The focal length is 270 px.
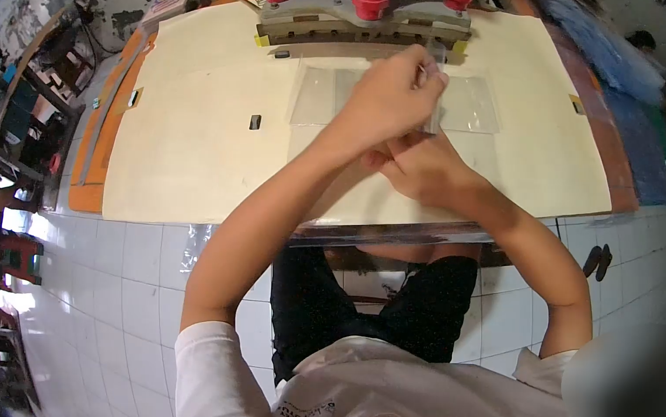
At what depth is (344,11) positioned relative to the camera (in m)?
0.26

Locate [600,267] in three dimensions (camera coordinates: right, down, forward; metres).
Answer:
(1.664, 0.407, 1.041)

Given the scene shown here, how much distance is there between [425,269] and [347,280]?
56.4cm

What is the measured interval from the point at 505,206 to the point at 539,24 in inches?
20.03

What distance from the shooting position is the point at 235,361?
22.2cm

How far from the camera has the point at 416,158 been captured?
0.957ft

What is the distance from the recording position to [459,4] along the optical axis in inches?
9.37

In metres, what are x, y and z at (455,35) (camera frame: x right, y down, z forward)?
(0.157, -0.232, 0.280)

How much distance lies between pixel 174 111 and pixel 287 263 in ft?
1.34

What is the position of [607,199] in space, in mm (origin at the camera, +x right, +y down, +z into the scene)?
(493, -8, 298)

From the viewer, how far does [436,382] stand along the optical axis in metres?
0.29

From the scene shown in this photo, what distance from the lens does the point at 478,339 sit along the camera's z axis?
42.49 inches

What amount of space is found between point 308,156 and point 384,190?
5.20 inches

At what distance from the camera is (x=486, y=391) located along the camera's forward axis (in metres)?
0.22

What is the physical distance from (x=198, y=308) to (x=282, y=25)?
1.165 ft

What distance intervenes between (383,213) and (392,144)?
0.08 metres

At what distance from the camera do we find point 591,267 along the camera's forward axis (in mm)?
1042

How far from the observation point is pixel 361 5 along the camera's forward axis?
22.7cm
